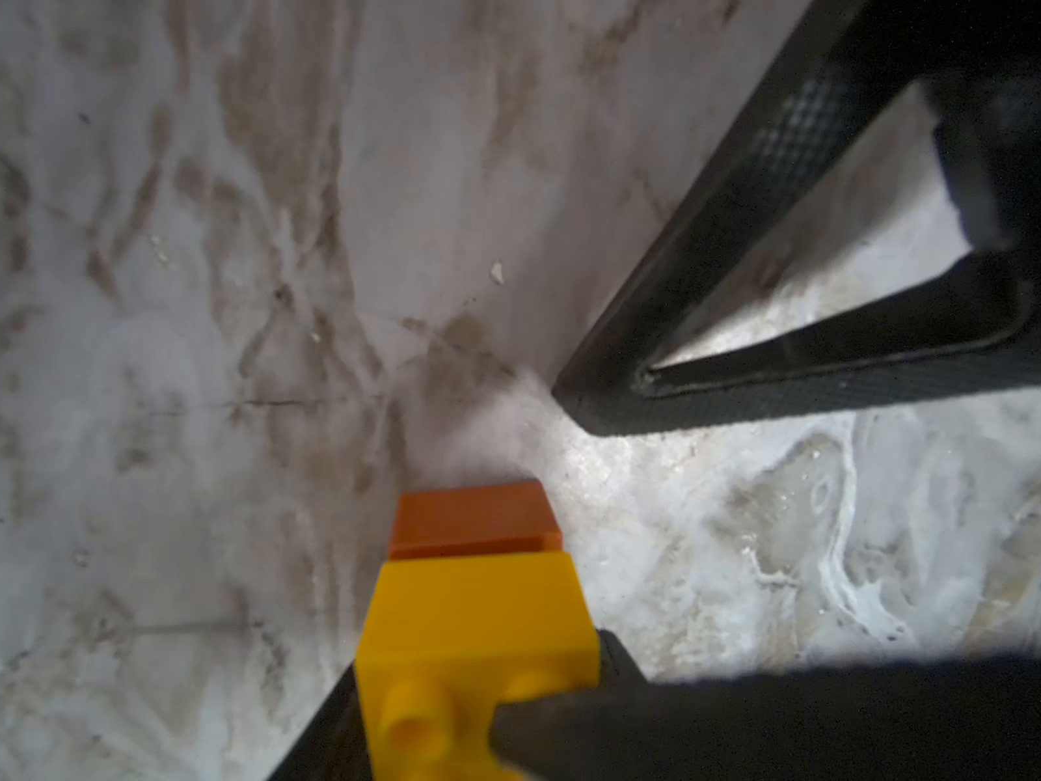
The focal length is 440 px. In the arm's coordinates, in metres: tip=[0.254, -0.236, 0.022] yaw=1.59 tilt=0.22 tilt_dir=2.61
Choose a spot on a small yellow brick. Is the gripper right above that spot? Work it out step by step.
Small yellow brick: pixel (478, 627)
Spot straight below the gripper: (489, 611)
Gap right in the image ≈ -0.005 m
Gap up in the image ≈ 0.030 m (measured parallel to the ground, though from here the point appears below the landing spot)
Image right, in the arm's axes = (cos(yaw), sin(yaw)) = (cos(1.59), sin(1.59)) = (-0.019, 1.000)
Image up, in the arm's axes = (-sin(yaw), cos(yaw)) = (-1.000, -0.019)
Move = gap right × image right + gap up × image up = -0.005 × (-0.019, 1.000) + 0.030 × (-1.000, -0.019) = (-0.030, -0.006) m
Target = tip + move = (0.254, -0.236) + (-0.030, -0.006) = (0.224, -0.242) m
Distance to move = √((-0.030)² + (-0.006)²) = 0.031 m
Lined up (within 0.02 m)? 0.031 ≥ 0.02, so no
